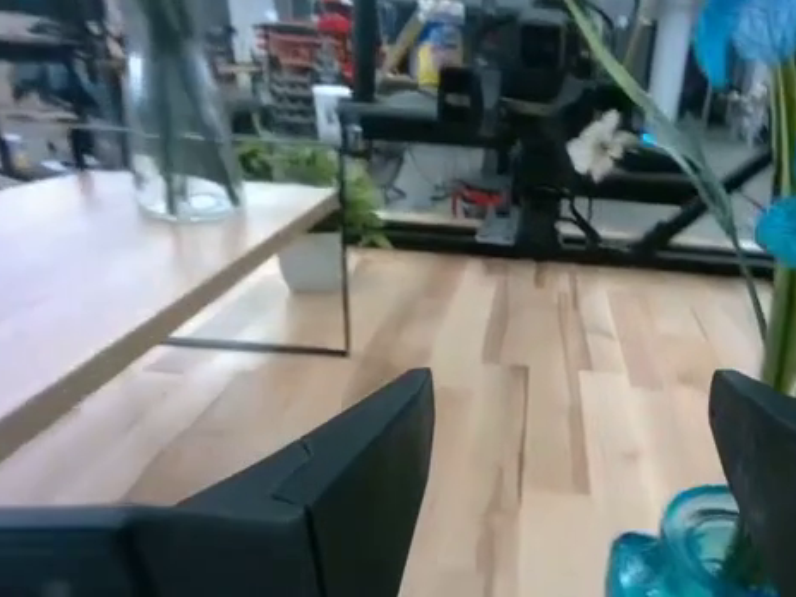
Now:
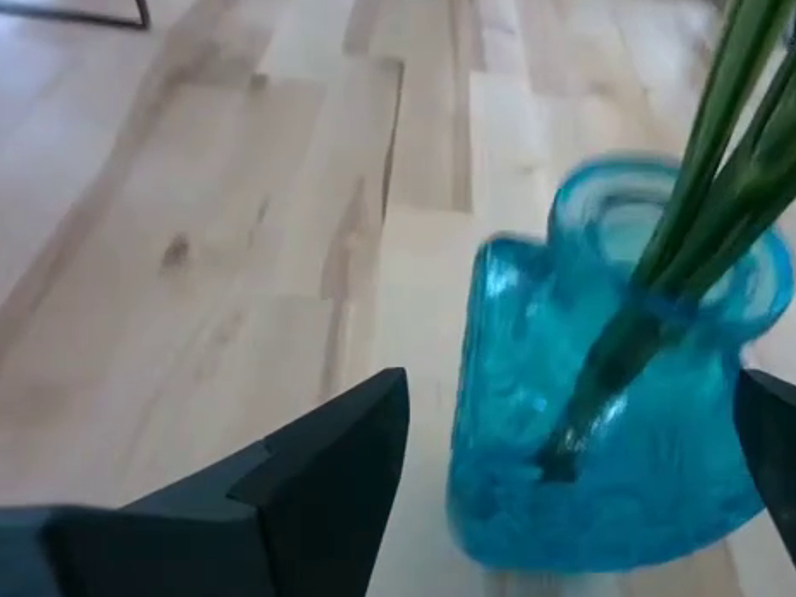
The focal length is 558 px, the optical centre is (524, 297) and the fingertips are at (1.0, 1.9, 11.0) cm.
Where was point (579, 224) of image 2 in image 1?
[681, 533]
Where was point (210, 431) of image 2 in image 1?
out of view
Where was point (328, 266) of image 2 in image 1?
[480, 543]
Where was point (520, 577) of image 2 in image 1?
out of view
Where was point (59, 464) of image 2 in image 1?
out of view
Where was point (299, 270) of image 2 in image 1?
[456, 546]
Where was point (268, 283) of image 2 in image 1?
[433, 557]
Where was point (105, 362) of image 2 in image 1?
out of view
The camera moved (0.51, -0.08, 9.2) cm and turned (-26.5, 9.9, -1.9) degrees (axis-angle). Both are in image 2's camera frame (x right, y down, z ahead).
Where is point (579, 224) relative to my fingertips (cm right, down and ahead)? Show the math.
Same point in image 1: (681, 533)
Lens distortion: small, but there's too little parallax to triangulate reliably
Estimated depth: about 12.1 cm
Right of the camera = (x - centre x) * depth / focal length = (579 - 524) * 12.1 / 558 = 1.2 cm
Down from the camera = (y - centre y) * depth / focal length = (224 - 297) * 12.1 / 558 = -1.6 cm
Offset = (right, down, depth) - fingertips = (1.2, -1.6, 12.1) - (1.0, 1.9, 11.0) = (0.2, -3.5, 1.1) cm
Would closing now pinch that exact spot? no
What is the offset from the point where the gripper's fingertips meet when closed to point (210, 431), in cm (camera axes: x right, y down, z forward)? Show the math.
Same point in image 1: out of view, so can't triangulate
Estimated depth: about 21.5 cm
Right of the camera: about -12.3 cm
Down from the camera: about 5.2 cm
Offset = (right, down, depth) - fingertips = (-12.3, 5.2, 21.5) - (1.0, 1.9, 11.0) = (-13.3, 3.3, 10.5) cm
Would closing now pinch that exact spot? no
